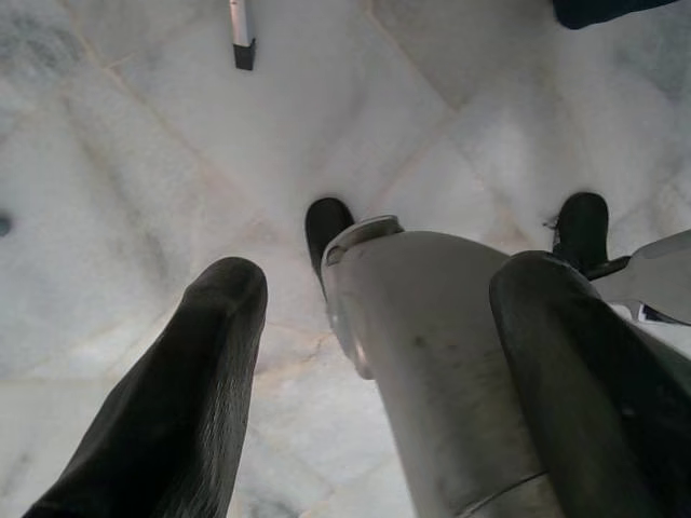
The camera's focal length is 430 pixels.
Camera distance of the spot at pixel (x=69, y=350)? Use inches. Answer in JSON. Answer: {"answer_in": 24.2}
Is the gap between the camera and the spot at pixel (x=266, y=236) smaller than 50 in? Answer in JSON. Answer: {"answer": true}
Distance from camera to the spot at pixel (x=364, y=426) minus distance to the spot at pixel (x=190, y=147): what is it? Use inches. Answer in JSON. Answer: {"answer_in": 3.5}
Tell me how far into the scene the spot at pixel (x=373, y=67) sits, measured from the camera. Use inches. Answer in JSON. Answer: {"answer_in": 21.9}
What's the 3D distance the spot at pixel (x=628, y=53) to the spot at pixel (x=364, y=426)? Use inches. Answer in JSON. Answer: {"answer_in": 25.0}
how far away is the spot at pixel (x=389, y=124) from the camera in this shot
Use inches. Answer in JSON. Answer: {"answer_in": 22.5}
